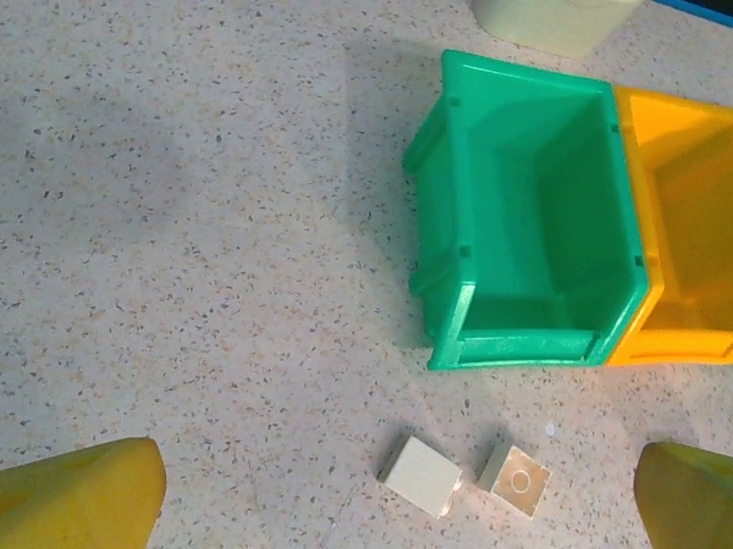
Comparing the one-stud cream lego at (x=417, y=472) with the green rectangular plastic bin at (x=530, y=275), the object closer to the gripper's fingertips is the one-stud cream lego.
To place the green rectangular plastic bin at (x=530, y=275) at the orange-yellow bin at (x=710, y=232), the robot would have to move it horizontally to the right in the image.
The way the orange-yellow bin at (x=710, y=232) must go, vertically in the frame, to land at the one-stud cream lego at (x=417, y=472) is down.
